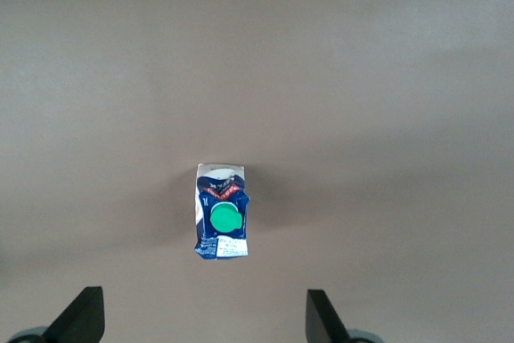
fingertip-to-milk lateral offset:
0.2 cm right
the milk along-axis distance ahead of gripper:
22.7 cm
